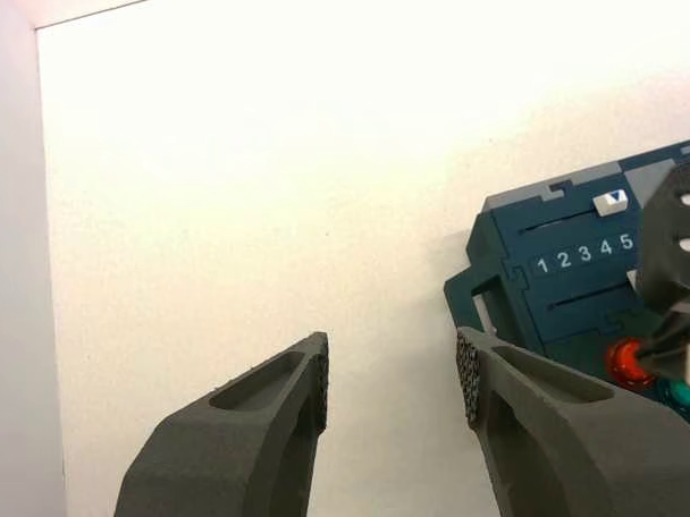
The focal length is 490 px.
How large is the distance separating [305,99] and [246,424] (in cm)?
45.6

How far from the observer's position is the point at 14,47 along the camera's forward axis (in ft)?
1.703

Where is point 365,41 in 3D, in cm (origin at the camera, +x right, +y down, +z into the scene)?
(2.2, -22.5, 51.1)

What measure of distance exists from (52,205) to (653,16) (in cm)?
62.6

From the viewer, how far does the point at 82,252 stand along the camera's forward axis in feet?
1.553

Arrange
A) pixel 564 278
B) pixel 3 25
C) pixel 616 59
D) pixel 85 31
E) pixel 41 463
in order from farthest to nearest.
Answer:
pixel 85 31 > pixel 3 25 > pixel 616 59 > pixel 41 463 > pixel 564 278

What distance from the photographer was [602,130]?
17.59 inches

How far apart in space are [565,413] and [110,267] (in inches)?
18.17

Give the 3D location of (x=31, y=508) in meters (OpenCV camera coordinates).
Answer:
(-0.236, 0.189, 0.371)

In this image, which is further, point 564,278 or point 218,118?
point 218,118

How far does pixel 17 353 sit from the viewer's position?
0.402 meters

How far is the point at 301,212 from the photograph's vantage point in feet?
1.503

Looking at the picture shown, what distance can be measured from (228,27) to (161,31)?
77 mm

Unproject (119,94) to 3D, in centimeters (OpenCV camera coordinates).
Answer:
(-23.8, -17.4, 52.8)

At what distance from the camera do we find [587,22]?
48.6 centimetres

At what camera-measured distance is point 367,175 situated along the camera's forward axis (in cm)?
46.2

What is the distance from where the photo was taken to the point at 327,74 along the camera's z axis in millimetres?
504

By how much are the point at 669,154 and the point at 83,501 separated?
524 mm

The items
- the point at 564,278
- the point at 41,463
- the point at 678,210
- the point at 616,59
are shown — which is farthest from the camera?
the point at 616,59

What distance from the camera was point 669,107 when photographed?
1.465 feet

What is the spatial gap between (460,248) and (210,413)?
36.6 cm

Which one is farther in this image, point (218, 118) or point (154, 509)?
point (218, 118)
